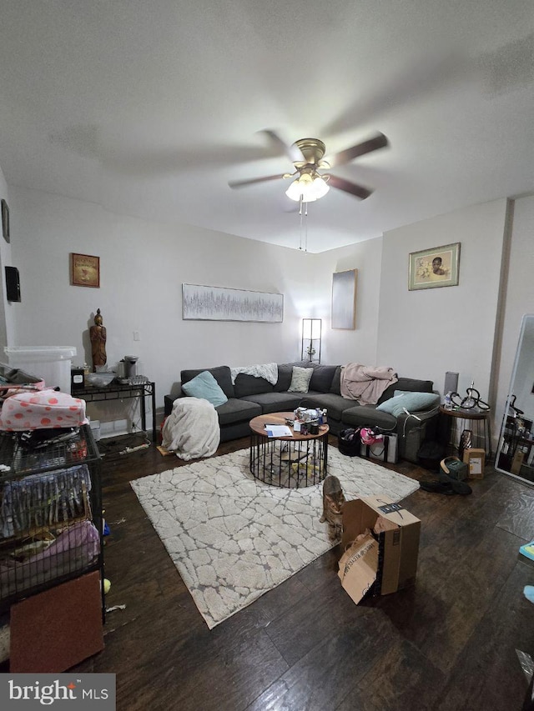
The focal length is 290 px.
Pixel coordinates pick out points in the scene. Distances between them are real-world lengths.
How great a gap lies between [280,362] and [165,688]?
4196mm

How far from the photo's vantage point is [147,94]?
1.64 metres

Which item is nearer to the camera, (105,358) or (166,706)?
(166,706)

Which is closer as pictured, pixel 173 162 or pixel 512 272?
pixel 173 162

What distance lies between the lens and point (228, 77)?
4.99 feet

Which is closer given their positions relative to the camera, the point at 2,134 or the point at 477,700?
the point at 477,700

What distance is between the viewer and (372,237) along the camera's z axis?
4219mm

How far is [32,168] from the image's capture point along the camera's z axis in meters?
2.47

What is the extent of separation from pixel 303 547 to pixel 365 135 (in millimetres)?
2767

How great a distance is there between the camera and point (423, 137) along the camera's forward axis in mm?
1963

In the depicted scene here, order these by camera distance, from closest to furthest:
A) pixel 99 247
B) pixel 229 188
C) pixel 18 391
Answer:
pixel 18 391, pixel 229 188, pixel 99 247

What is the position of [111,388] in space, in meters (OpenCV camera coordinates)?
(-1.65, 0.35, 3.04)

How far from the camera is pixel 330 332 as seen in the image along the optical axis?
505cm

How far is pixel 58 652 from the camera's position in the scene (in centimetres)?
112

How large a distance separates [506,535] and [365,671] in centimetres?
148

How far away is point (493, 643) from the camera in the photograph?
129 centimetres

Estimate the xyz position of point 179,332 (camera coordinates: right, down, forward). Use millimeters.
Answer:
(-1193, -308, 3934)

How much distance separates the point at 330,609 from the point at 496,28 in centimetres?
279

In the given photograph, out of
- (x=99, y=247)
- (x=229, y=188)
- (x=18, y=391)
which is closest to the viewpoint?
(x=18, y=391)

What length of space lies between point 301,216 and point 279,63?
6.65 feet

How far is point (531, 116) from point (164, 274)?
358 cm

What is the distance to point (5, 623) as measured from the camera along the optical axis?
112cm

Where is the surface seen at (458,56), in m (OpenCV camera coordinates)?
(0.92, -1.44, 1.38)
